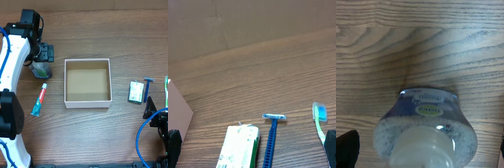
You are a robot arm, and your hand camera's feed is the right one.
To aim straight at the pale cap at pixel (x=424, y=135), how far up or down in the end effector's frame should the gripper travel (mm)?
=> Moving 2 millimeters up aligns it.
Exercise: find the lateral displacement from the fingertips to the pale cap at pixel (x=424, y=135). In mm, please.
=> Probably 4 millimeters to the left.
